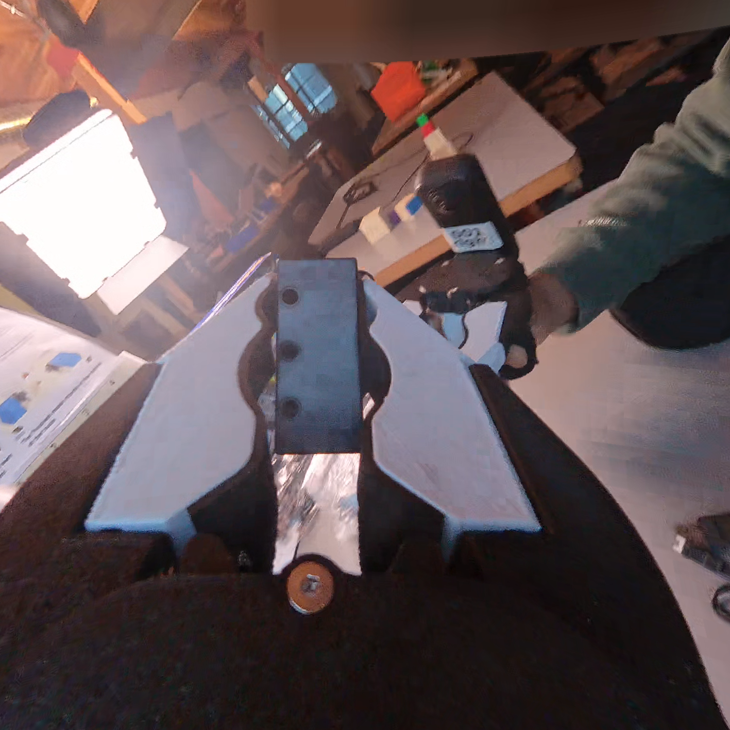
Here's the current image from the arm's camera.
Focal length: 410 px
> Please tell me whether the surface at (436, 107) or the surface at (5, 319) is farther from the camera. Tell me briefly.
The surface at (436, 107).
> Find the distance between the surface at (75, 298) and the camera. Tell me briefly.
Maybe 25.7 inches.
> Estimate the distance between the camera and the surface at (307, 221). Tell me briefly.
163.8 inches, roughly.
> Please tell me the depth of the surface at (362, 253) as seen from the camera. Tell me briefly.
The depth is 36.2 inches.
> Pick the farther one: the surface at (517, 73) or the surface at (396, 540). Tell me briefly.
The more distant is the surface at (517, 73).
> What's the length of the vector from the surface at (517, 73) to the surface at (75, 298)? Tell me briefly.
Close to 71.8 inches.
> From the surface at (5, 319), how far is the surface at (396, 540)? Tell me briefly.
Best guess: 23.1 inches.
